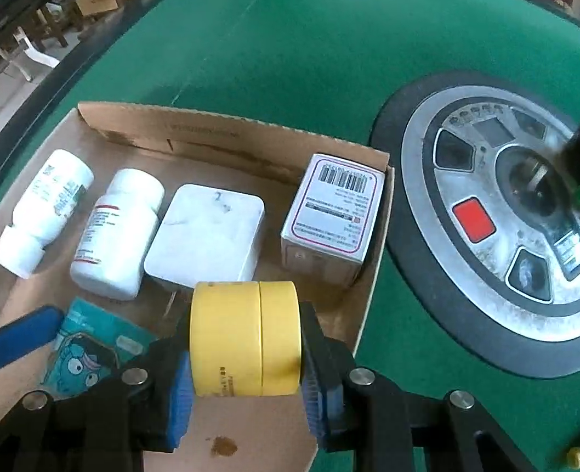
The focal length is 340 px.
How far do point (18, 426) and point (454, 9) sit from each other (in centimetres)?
43.9

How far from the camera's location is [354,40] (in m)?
0.24

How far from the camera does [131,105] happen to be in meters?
0.17

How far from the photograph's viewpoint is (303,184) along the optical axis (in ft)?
0.46

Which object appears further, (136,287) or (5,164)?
(5,164)

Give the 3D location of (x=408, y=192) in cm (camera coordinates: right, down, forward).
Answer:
(6.5, -2.3, 17.6)

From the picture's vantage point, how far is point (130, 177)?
5.90 inches

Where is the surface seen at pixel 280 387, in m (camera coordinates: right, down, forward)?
(-0.002, 0.047, 0.098)

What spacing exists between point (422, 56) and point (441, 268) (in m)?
0.18

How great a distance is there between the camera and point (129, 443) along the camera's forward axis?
56 mm

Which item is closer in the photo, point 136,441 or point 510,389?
point 136,441

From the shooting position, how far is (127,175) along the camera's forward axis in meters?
0.15

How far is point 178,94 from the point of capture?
227mm

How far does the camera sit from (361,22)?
0.850 feet

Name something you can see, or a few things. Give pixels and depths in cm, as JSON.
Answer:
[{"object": "yellow tape roll", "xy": [244, 338], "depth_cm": 9.5}, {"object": "round grey control panel", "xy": [510, 231], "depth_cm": 16.2}, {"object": "shallow cardboard tray", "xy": [132, 127], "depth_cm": 18.1}]

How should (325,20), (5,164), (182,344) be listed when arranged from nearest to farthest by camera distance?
(182,344)
(5,164)
(325,20)

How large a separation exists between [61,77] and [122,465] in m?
0.36
